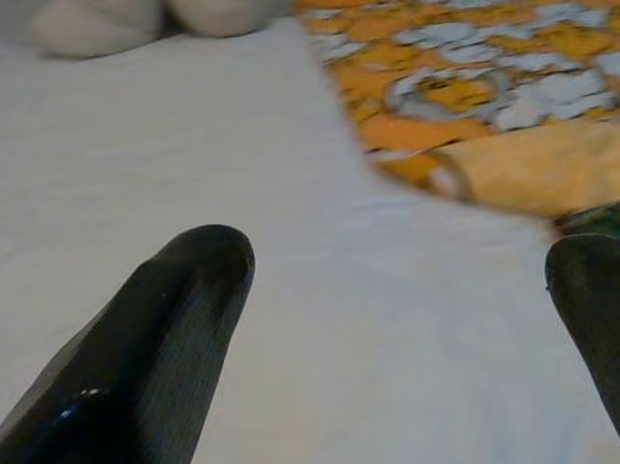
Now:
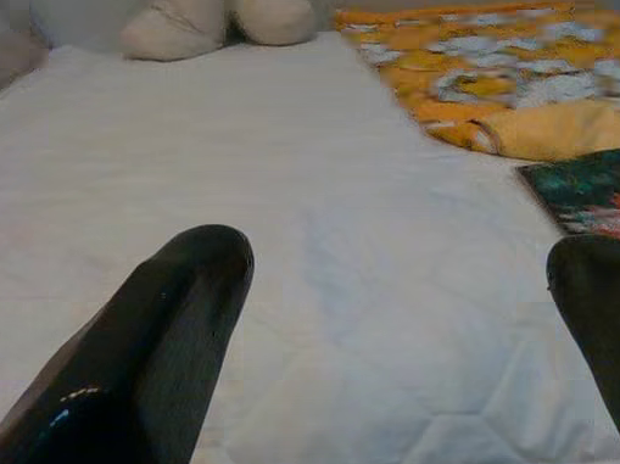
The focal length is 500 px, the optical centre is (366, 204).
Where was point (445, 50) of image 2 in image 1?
[416, 41]
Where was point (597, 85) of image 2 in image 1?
[604, 91]
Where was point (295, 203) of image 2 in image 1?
hidden
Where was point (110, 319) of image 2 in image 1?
on the gripper
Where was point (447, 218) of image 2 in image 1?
[382, 318]
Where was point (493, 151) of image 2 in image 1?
[461, 197]
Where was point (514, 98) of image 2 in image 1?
[494, 110]
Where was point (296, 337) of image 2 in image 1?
out of view
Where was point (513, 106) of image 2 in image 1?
[492, 123]
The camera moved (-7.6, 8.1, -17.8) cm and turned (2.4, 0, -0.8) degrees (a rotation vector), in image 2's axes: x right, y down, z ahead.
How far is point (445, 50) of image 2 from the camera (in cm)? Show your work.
Same point in image 1: (416, 41)
Lens distortion: small
Corrected for the turn = (416, 41) rotated by (-2.4, 0, 0.8) degrees = (417, 65)
Parallax in x = 417 − 445 = -28 px
Pixels from centre = 417 − 366 = 51 px
Depth = (focal length × move right − pixels from centre × move ahead) ÷ parallax = (500 × (-7.6) − 51 × (-17.8)) ÷ (-28) = (-3800 − (-907.8)) ÷ (-28) = -2892.2 ÷ (-28) = 103.3 cm
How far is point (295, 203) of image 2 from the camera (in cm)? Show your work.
Same point in image 1: hidden, so can't triangulate
Depth by eye ≈ 56.9 cm
